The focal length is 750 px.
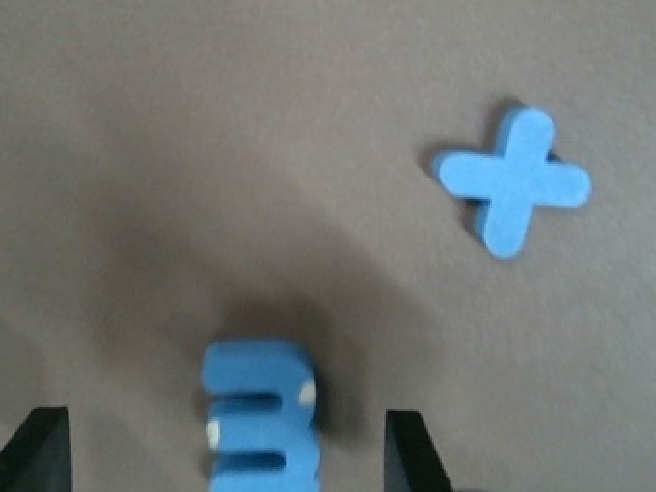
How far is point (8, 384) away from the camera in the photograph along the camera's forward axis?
0.532 feet

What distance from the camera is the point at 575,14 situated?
0.147 metres

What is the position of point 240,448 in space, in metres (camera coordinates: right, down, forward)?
(-0.019, 0.042, 0.160)

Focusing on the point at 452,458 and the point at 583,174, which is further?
the point at 452,458

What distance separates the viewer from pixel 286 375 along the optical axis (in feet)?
0.514

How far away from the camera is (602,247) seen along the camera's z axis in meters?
0.161

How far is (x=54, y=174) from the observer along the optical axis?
0.150 meters

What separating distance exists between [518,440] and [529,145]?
6.7 centimetres

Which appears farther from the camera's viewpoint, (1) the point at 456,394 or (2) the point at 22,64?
(1) the point at 456,394

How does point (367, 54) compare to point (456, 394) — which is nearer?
point (367, 54)

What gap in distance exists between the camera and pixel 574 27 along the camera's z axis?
0.148 meters

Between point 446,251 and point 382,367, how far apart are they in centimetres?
2.9

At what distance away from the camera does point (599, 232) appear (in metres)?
0.160

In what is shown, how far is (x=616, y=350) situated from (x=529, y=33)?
7.0 centimetres

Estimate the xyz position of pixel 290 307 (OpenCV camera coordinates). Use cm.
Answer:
(-0.8, 1.3, 16.1)

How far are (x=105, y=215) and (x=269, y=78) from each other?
44 mm

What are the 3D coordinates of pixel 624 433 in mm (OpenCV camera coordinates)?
(65, 41, 173)

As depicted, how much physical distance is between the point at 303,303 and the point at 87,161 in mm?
54

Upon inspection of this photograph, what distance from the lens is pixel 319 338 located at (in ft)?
0.535

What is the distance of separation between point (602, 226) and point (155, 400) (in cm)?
10.2

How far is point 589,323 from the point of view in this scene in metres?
0.165
